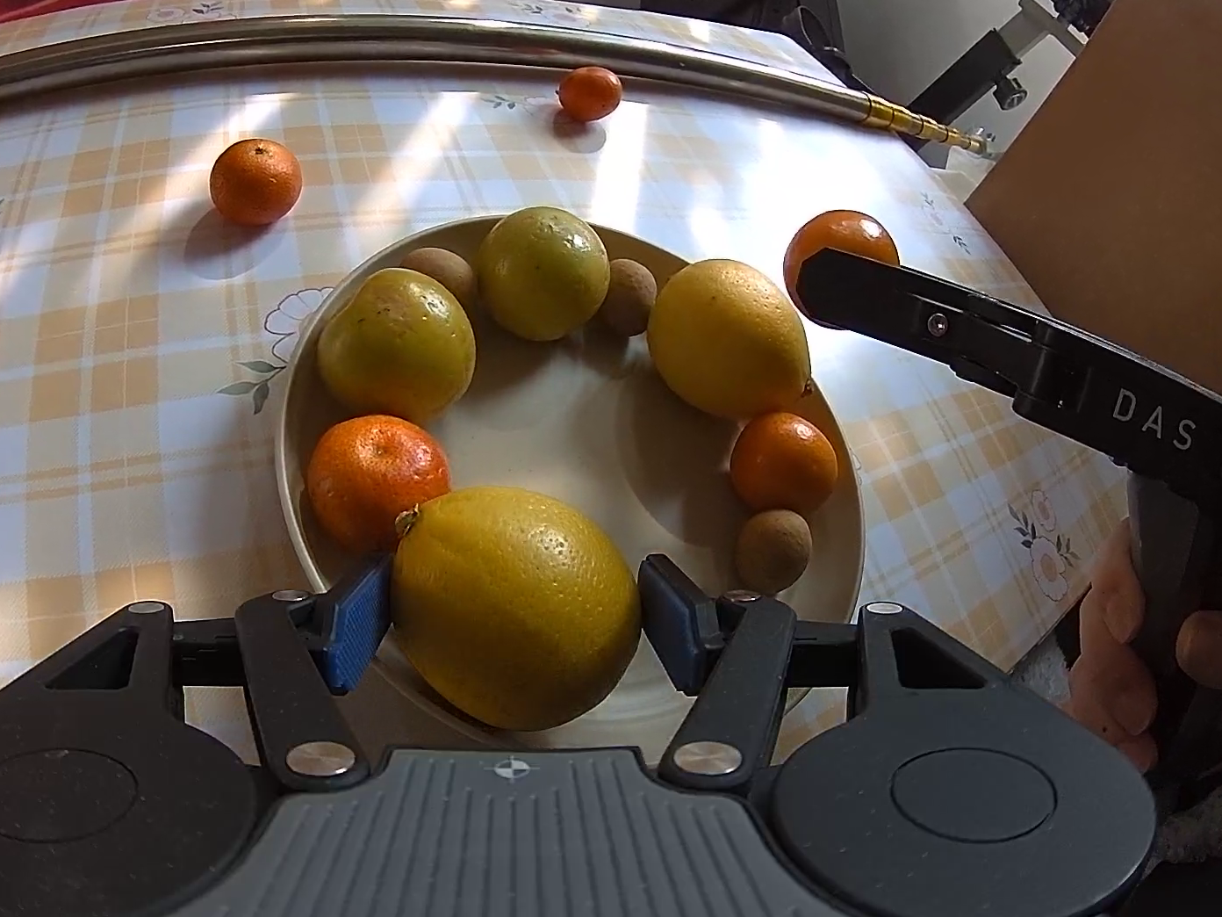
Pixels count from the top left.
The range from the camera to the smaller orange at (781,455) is 21 centimeters.
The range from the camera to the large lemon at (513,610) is 12 centimeters.
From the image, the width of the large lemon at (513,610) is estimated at 5 centimeters.
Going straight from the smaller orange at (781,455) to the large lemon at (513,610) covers 13 centimeters.
